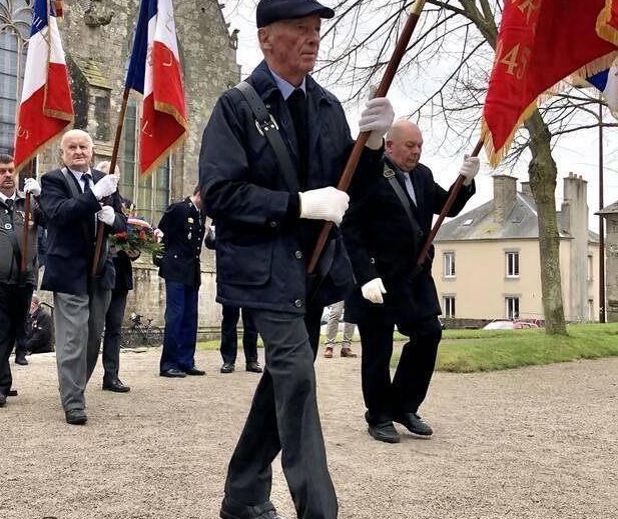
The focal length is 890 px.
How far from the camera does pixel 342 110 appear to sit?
13.1ft

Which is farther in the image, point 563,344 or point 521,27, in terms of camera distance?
point 563,344

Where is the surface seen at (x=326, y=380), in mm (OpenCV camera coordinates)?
(189, 1314, 9729)

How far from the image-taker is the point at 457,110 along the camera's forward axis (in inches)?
659

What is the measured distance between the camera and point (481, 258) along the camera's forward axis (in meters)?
52.7

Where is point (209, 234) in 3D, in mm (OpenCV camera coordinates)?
(-1273, -326, 11564)

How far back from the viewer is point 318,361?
11.9 m

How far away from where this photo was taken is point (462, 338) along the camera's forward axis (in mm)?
17282

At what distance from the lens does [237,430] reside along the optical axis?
21.0 ft

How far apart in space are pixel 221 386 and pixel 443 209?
3742mm

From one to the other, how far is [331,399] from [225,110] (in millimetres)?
4929

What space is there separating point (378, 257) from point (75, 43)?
73.8 feet

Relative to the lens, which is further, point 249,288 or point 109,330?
point 109,330

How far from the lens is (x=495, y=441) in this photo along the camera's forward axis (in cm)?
621

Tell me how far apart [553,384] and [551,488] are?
5.59 meters

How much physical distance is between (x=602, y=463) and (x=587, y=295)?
4943 centimetres

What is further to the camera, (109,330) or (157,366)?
(157,366)

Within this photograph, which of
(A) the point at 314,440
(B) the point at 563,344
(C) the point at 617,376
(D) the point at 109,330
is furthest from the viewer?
(B) the point at 563,344

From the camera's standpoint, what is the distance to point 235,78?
1229 inches

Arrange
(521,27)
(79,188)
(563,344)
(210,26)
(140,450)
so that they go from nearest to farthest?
1. (521,27)
2. (140,450)
3. (79,188)
4. (563,344)
5. (210,26)

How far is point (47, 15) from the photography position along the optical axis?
868 cm

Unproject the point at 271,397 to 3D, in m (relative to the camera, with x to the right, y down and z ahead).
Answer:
(-0.15, 0.58, 3.78)

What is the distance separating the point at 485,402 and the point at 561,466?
3009 millimetres
